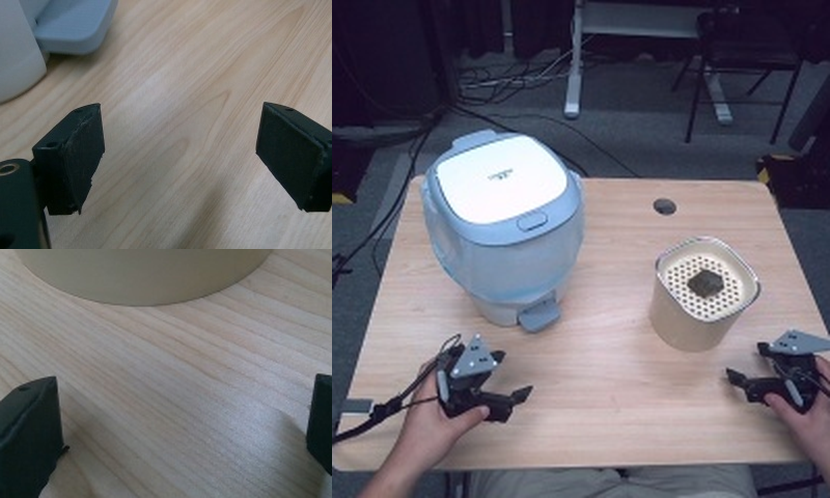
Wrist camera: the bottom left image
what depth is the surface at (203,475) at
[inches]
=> I'd estimate 3.8in.
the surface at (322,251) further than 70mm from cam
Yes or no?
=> yes
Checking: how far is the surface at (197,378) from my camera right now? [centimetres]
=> Somewhere near 11.3cm.
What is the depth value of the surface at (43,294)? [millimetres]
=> 130mm, roughly.
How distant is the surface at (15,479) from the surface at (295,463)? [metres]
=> It's about 0.079m.
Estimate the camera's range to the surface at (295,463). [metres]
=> Close to 0.100m.
